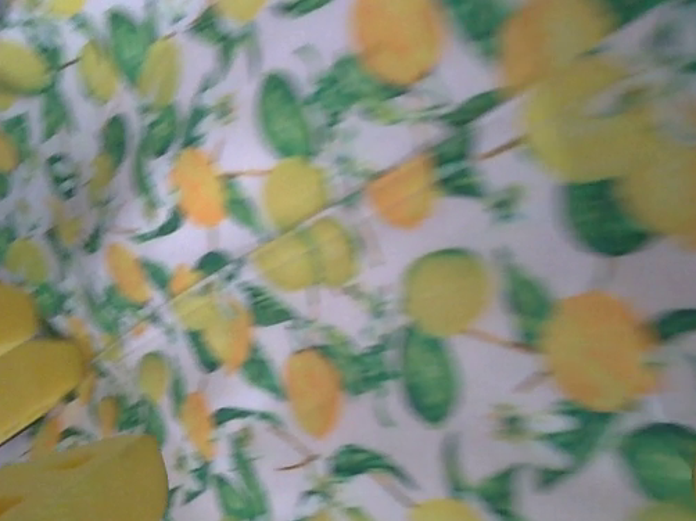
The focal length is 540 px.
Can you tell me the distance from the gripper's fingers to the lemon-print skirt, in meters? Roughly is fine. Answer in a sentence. The gap from the gripper tips to the lemon-print skirt is around 0.05 m.
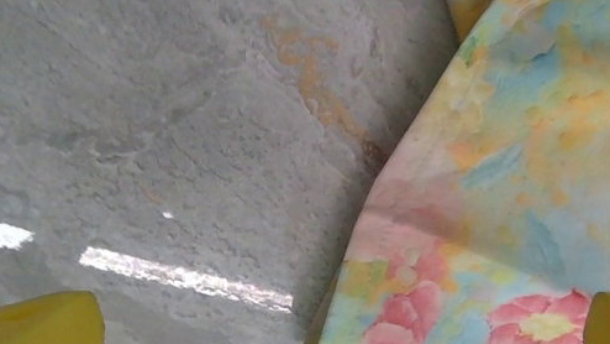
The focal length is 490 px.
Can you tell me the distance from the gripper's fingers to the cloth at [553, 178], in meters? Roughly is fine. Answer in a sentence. The gap from the gripper tips to the cloth at [553, 178] is around 0.13 m.
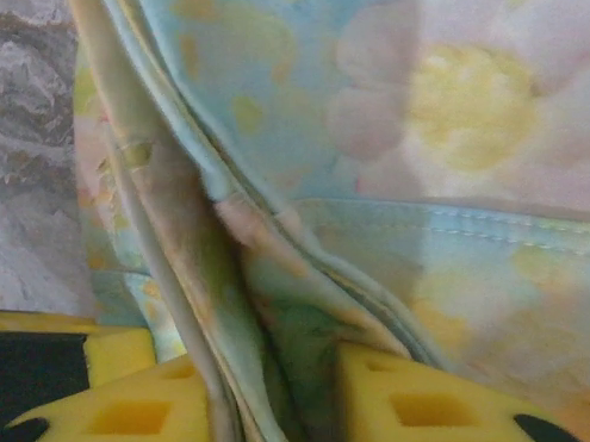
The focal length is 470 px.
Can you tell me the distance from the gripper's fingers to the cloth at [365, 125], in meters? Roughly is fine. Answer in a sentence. The gap from the gripper tips to the cloth is around 0.06 m.
